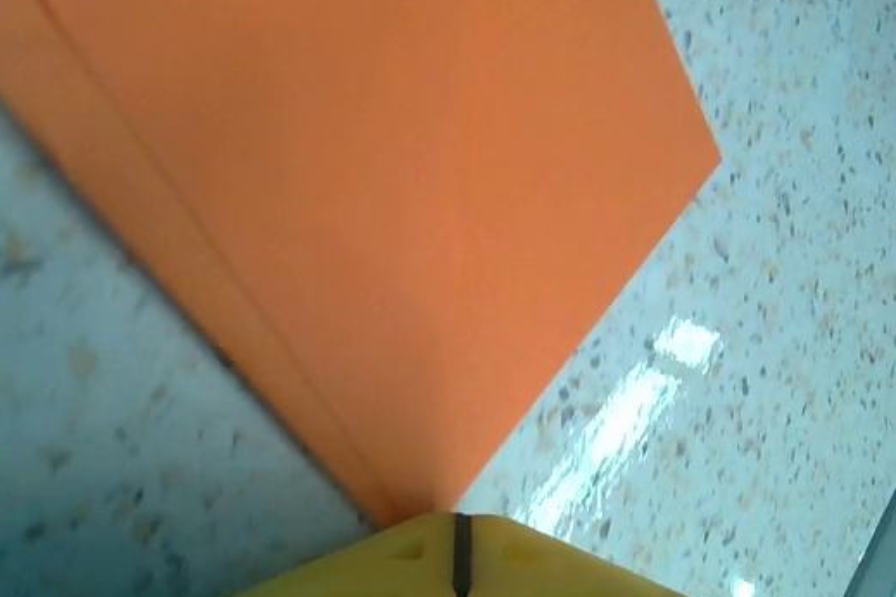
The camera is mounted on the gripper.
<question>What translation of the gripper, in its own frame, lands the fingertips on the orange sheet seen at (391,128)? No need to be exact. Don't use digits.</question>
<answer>left ten millimetres, up fifty-four millimetres and forward twenty millimetres</answer>
